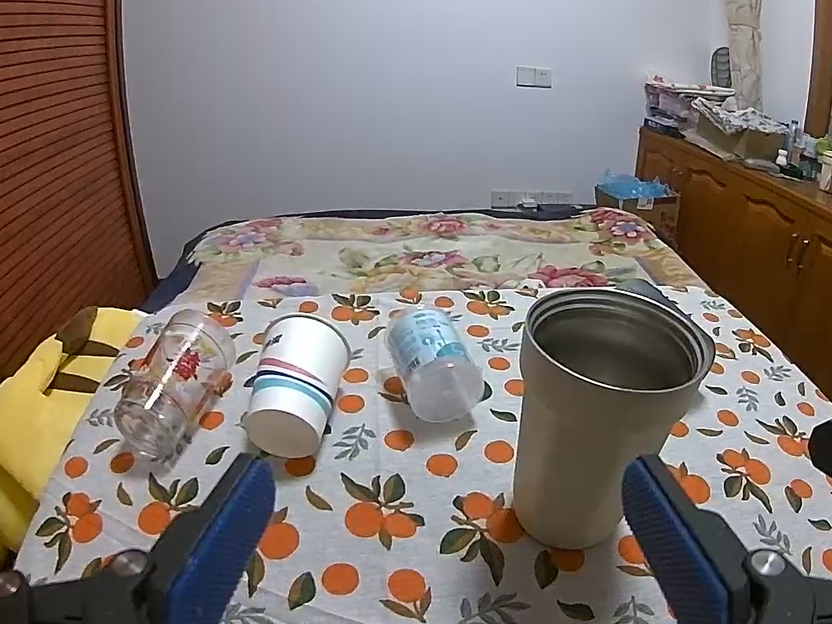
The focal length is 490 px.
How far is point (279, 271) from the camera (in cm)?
113.5
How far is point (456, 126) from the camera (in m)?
2.131
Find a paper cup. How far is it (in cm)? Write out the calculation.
Pixel: (304, 352)
Edge pixels: (254, 375), (335, 396)
Span in pixels = √((335 − 254)² + (396 − 375)²) = 84 px
Actual span ≈ 5.7 cm
Depth = focal length × actual span ÷ span in pixels = 490 × 5.7 ÷ 84 = 33.2 cm
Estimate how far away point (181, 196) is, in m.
2.039
